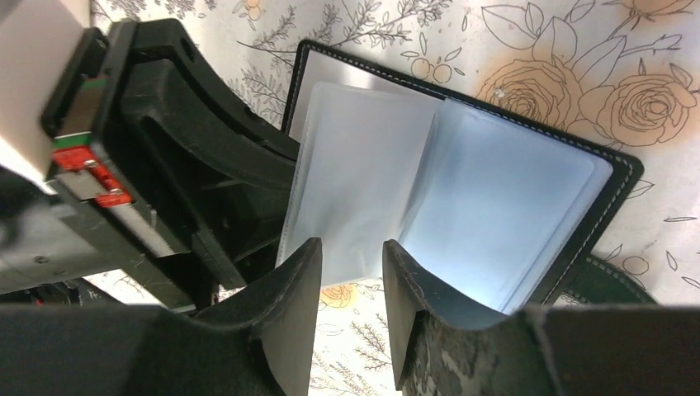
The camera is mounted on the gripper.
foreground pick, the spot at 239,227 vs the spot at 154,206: The spot at 154,206.
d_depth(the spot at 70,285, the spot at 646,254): 9.5 in.
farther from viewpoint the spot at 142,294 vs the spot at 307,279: The spot at 142,294.
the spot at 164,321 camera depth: 1.4 in.
